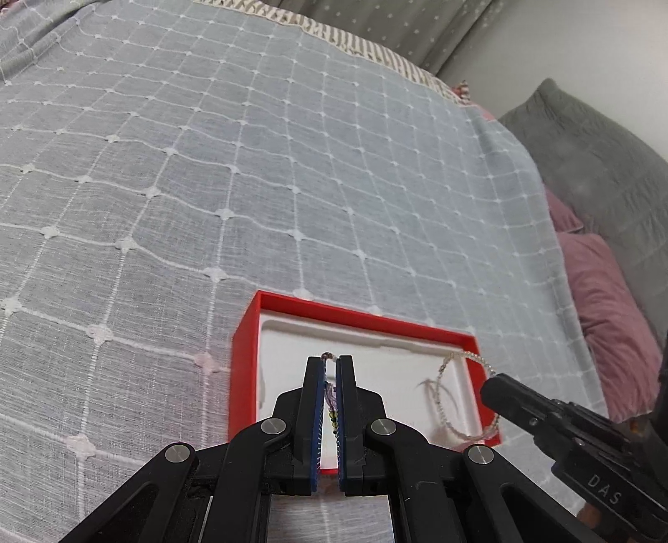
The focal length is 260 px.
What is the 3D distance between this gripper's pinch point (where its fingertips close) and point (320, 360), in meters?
0.014

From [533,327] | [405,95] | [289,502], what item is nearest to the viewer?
[289,502]

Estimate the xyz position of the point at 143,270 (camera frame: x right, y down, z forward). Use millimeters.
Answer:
(-133, -7, 184)

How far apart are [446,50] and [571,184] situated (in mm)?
1387

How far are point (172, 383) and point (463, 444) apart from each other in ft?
0.648

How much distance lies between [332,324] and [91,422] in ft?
0.512

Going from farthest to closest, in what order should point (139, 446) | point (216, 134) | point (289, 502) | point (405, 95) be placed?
point (405, 95)
point (216, 134)
point (289, 502)
point (139, 446)

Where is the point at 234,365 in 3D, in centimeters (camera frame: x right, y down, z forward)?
(-6.1, 5.1, 17.3)

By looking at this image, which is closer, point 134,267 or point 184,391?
point 184,391

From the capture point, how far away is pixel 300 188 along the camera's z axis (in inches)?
13.20

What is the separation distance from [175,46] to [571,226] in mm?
1229

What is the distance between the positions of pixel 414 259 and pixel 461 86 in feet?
2.407

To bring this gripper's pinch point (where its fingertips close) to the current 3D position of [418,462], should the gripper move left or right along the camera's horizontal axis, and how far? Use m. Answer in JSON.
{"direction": "right", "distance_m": 0.021}

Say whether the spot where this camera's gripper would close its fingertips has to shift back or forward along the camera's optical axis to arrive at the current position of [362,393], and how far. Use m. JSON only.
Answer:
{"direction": "back", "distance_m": 0.034}

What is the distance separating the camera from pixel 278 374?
0.506 ft

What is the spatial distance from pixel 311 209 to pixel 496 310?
29.7cm

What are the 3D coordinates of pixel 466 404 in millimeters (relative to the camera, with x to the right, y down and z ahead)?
(103, 97, 208)

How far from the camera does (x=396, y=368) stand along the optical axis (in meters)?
0.198

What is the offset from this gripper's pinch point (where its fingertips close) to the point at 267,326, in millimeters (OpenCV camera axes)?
(-36, -9, 33)

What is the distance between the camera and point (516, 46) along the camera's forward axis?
48.94 inches

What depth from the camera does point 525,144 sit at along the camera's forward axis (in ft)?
3.613

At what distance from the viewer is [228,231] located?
0.246 m

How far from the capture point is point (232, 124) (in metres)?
0.360

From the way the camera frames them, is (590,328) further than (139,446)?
Yes

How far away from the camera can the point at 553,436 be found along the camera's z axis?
10.4 centimetres

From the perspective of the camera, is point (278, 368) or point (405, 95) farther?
point (405, 95)

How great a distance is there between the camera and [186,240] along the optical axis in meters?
0.218
